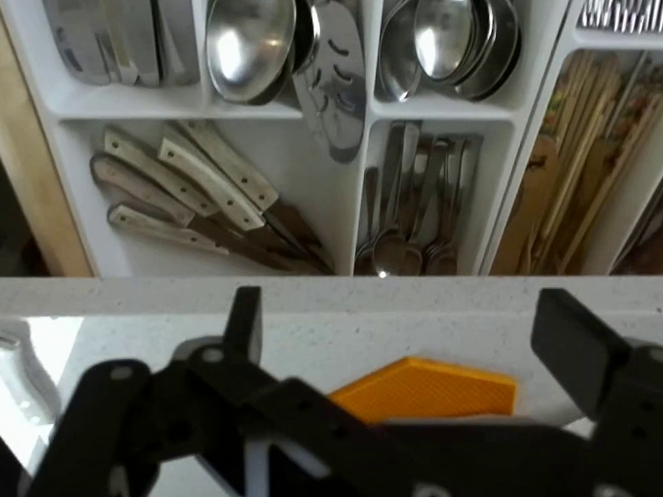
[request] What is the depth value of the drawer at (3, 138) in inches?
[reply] 13.2 in
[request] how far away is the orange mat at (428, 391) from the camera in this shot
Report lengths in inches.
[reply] 16.3 in
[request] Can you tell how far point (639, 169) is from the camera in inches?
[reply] 17.2 in
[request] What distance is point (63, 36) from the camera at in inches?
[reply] 14.0 in
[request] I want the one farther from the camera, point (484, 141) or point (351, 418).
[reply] Point (484, 141)
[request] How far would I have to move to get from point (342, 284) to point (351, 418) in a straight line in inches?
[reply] 11.2 in
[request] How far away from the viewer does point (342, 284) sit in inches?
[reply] 14.7 in
